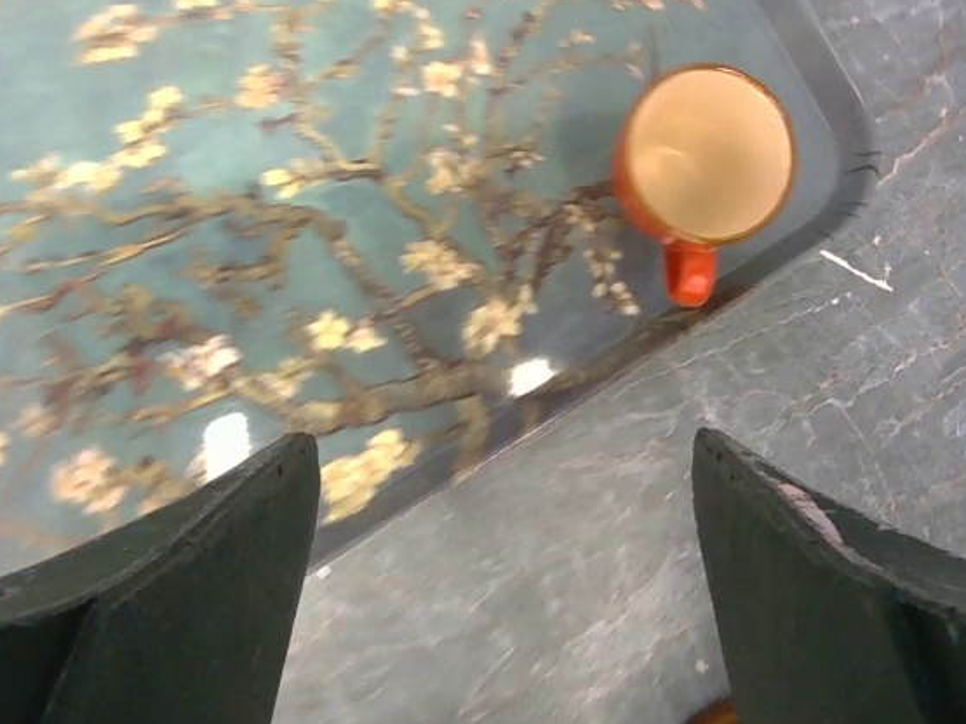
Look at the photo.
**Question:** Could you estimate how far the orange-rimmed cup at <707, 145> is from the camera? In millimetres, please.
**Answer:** 265 mm

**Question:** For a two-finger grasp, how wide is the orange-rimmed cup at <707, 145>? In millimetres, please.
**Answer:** 61 mm

